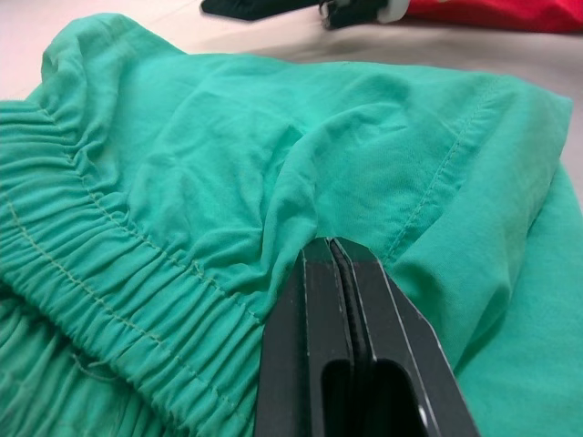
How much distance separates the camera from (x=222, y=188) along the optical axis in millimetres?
109

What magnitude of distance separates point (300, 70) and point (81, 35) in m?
0.094

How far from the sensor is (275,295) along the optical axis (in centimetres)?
8.4

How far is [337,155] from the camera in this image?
11.7 cm

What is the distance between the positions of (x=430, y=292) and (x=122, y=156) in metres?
0.102

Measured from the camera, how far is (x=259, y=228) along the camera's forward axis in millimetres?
100

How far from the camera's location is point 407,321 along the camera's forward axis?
0.063m

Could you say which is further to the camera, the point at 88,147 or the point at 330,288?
the point at 88,147

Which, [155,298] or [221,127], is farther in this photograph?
[221,127]

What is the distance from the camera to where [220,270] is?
3.55 inches

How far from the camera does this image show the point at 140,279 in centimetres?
8.3

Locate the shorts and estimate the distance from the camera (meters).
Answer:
[228, 164], 0.115 meters

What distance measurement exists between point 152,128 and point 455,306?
0.112 m

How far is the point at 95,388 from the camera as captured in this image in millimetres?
74

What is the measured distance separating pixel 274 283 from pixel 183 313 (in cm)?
2.2

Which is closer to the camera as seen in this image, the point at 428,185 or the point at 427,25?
the point at 428,185

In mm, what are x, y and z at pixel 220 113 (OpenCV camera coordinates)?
(-26, -39, 133)

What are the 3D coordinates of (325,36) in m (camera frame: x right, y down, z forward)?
(0.026, -0.137, 0.270)
